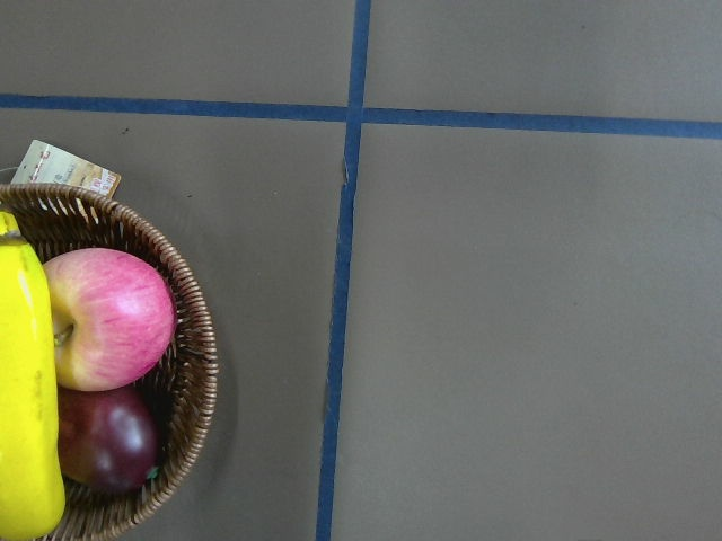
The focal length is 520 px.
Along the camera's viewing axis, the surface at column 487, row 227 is 34 centimetres out.
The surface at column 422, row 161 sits 34 centimetres from the camera.
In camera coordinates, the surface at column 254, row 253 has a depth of 35 centimetres.
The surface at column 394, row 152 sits 34 centimetres from the camera.
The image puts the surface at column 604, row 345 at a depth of 33 centimetres.
